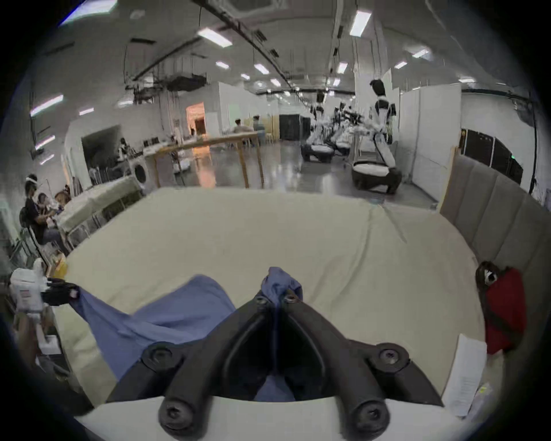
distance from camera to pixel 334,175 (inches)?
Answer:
From where the picture was taken, pixel 334,175 is about 102.5 inches away.
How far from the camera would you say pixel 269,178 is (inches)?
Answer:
Seen from the camera, pixel 269,178 lies at a depth of 104.0 inches.
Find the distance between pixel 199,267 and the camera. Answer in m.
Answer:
The camera is separated from pixel 199,267 by 0.429 meters.
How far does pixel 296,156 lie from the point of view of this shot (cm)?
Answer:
The camera sees pixel 296,156 at a depth of 412.3 centimeters.
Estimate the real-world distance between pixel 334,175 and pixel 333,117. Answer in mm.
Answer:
The distance from pixel 334,175 to pixel 333,117 is 1529 millimeters.
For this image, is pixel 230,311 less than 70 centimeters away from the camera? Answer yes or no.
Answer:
Yes
